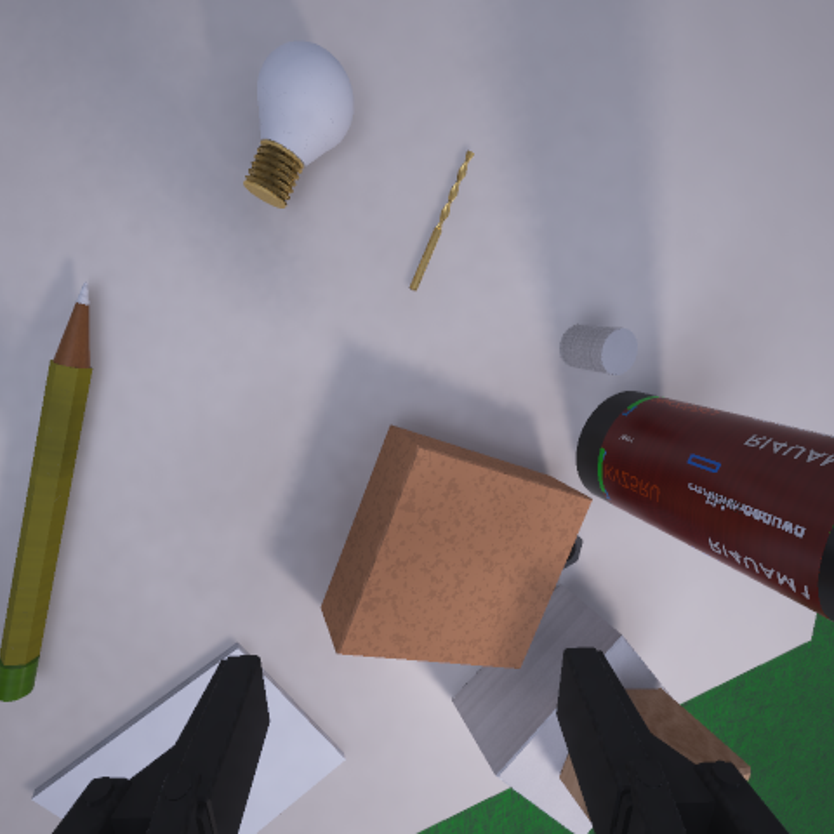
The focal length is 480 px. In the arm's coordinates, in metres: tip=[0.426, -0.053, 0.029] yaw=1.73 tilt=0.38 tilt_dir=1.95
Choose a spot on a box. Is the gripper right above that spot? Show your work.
Box: at (450, 556)
Spot straight below the gripper: (342, 545)
Gap right in the picture ≈ 0.035 m
Gap up in the picture ≈ 0.003 m
Picture right, in the arm's axes = (cos(yaw), sin(yaw)) = (cos(1.73), sin(1.73)) = (-0.159, 0.987)
Picture up, in the arm's axes = (-sin(yaw), cos(yaw)) = (-0.987, -0.159)
Move = gap right × picture right + gap up × picture up = 0.035 × (-0.159, 0.987) + 0.003 × (-0.987, -0.159) = (-0.009, 0.034) m
Goal = tip + move = (0.426, -0.053) + (-0.009, 0.034) = (0.417, -0.019) m
Distance to move = √((-0.009)² + 0.034²) = 0.035 m
Lined up (within 0.02 m)? 0.035 ≥ 0.02, so no
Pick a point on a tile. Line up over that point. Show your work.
Tile: at (158, 727)
Spot straight below the gripper: (342, 545)
Gap right in the picture ≈ -0.075 m
Gap up in the picture ≈ -0.058 m
Picture right, in the arm's axes = (cos(yaw), sin(yaw)) = (cos(1.73), sin(1.73)) = (-0.159, 0.987)
Picture up, in the arm's axes = (-sin(yaw), cos(yaw)) = (-0.987, -0.159)
Move = gap right × picture right + gap up × picture up = -0.075 × (-0.159, 0.987) + (-0.058) × (-0.987, -0.159) = (0.069, -0.065) m
Goal = tip + move = (0.426, -0.053) + (0.069, -0.065) = (0.495, -0.118) m
Distance to move = √(0.069² + (-0.065)²) = 0.095 m
Lined up before the move (within 0.02 m)? 0.095 ≥ 0.02, so no
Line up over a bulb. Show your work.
Bulb: at (297, 117)
Spot straight below the gripper: (342, 545)
Gap right in the picture ≈ -0.011 m
Gap up in the picture ≈ 0.149 m
Picture right, in the arm's axes = (cos(yaw), sin(yaw)) = (cos(1.73), sin(1.73)) = (-0.159, 0.987)
Picture up, in the arm's axes = (-sin(yaw), cos(yaw)) = (-0.987, -0.159)
Move = gap right × picture right + gap up × picture up = -0.011 × (-0.159, 0.987) + 0.149 × (-0.987, -0.159) = (-0.145, -0.035) m
Goal = tip + move = (0.426, -0.053) + (-0.145, -0.035) = (0.281, -0.088) m
Distance to move = √((-0.145)² + (-0.035)²) = 0.149 m
Lined up before the move (within 0.02 m)? 0.149 ≥ 0.02, so no
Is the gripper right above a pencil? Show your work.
Pencil: at (46, 506)
Spot straight below the gripper: (342, 545)
Gap right in the picture ≈ -0.092 m
Gap up in the picture ≈ 0.040 m
Picture right, in the arm's axes = (cos(yaw), sin(yaw)) = (cos(1.73), sin(1.73)) = (-0.159, 0.987)
Picture up, in the arm's axes = (-sin(yaw), cos(yaw)) = (-0.987, -0.159)
Move = gap right × picture right + gap up × picture up = -0.092 × (-0.159, 0.987) + 0.040 × (-0.987, -0.159) = (-0.025, -0.097) m
Goal = tip + move = (0.426, -0.053) + (-0.025, -0.097) = (0.401, -0.150) m
Distance to move = √((-0.025)² + (-0.097)²) = 0.100 m
Lined up (within 0.02 m)? 0.100 ≥ 0.02, so no
